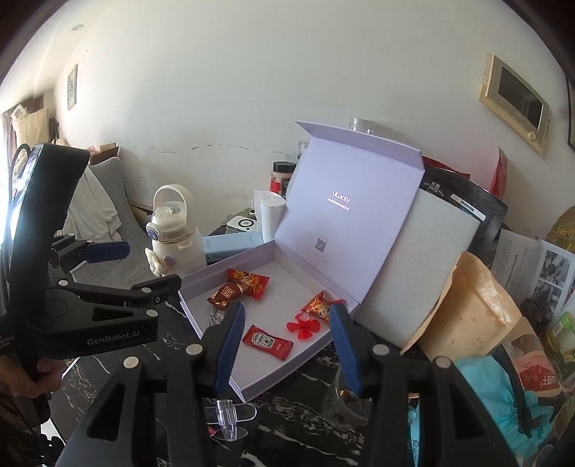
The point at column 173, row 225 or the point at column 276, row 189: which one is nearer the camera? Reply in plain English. It looks like the point at column 173, row 225 is nearer.
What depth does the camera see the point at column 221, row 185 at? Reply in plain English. It's about 685 mm away.
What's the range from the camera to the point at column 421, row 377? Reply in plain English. 62 mm, roughly.
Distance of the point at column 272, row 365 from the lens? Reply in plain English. 293 mm from the camera.
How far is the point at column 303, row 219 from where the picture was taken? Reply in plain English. Maybe 400 mm.
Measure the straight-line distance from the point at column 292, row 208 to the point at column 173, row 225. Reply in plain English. I get 220 mm.
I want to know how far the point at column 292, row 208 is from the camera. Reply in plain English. The camera is 418 mm from the point at column 292, row 208.
